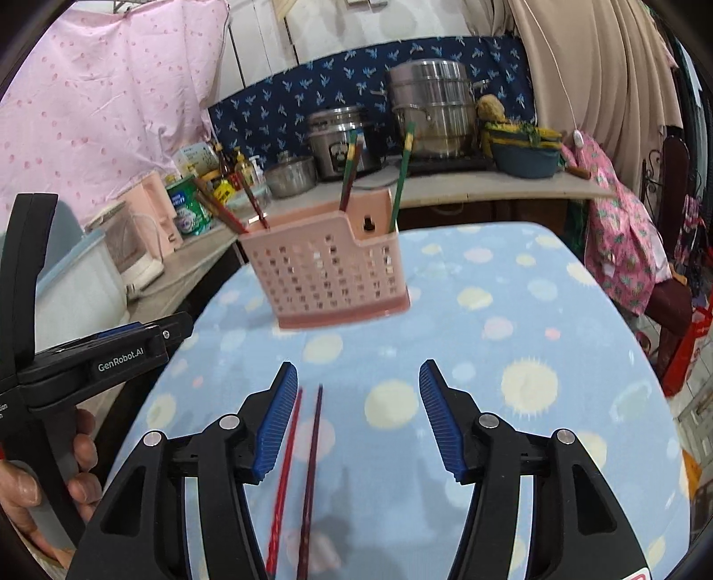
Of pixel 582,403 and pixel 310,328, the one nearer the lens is pixel 582,403.
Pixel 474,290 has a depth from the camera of 34.9 cm.
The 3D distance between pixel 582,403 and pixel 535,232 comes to 36.8 cm.
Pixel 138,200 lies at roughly 52.5 cm from the camera.
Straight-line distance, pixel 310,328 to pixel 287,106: 107.2 cm.
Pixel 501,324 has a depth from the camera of 29.1 cm.
